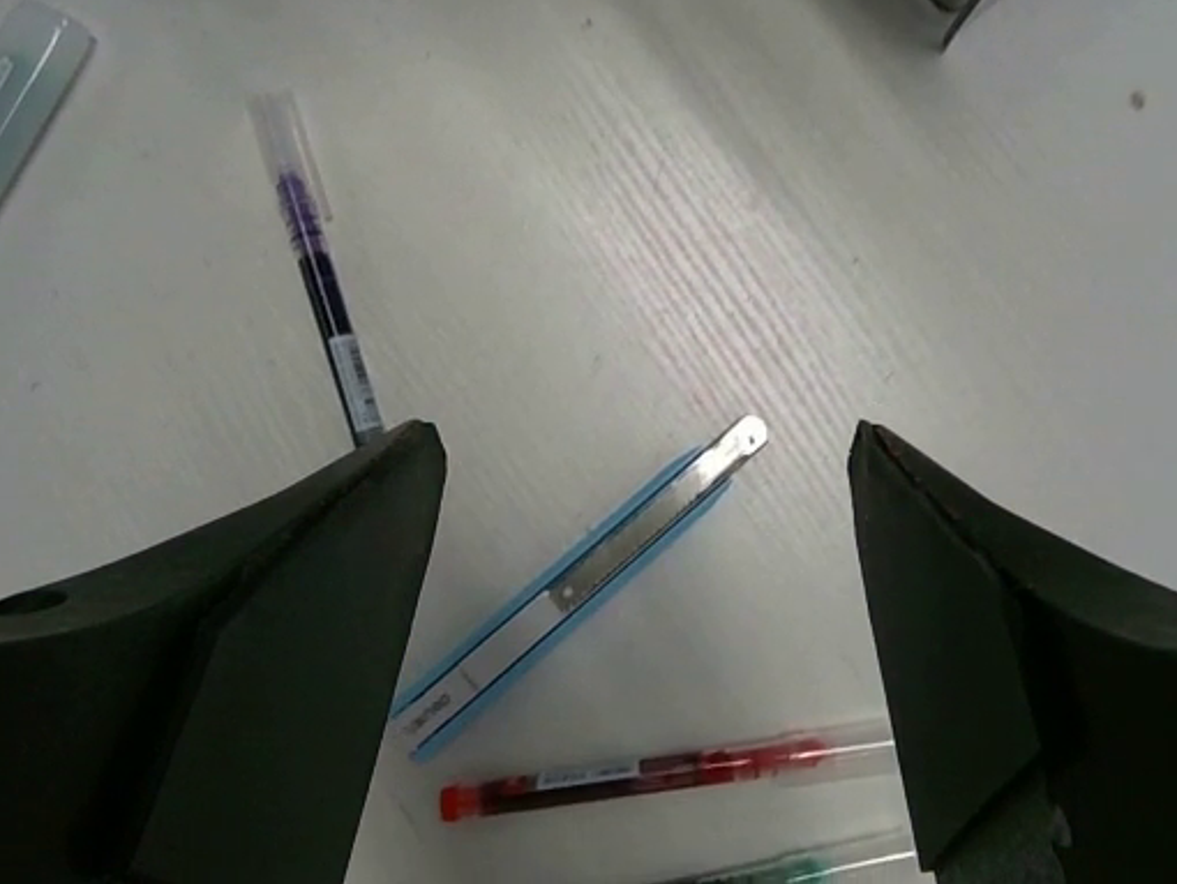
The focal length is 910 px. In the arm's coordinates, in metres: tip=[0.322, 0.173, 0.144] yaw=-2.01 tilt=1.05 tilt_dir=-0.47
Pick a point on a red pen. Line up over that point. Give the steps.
Red pen: pixel (850, 748)
Where the gripper would land: (643, 469)
Offset right in the picture: about 0.064 m
Offset up in the picture: about -0.084 m
Picture right, in the arm's axes = (cos(yaw), sin(yaw)) = (cos(-2.01), sin(-2.01)) = (-0.425, -0.905)
Picture up, in the arm's axes = (-sin(yaw), cos(yaw)) = (0.905, -0.425)
Move = offset right * picture right + offset up * picture up = 0.064 * (-0.425, -0.905) + (-0.084) * (0.905, -0.425) = (-0.103, -0.022) m
New position = tip + move = (0.322, 0.173) + (-0.103, -0.022) = (0.219, 0.151) m
Length of the move = sqrt((-0.103)^2 + (-0.022)^2) = 0.105 m
Lined up before moving (within 0.02 m)? 0.105 >= 0.02, so no
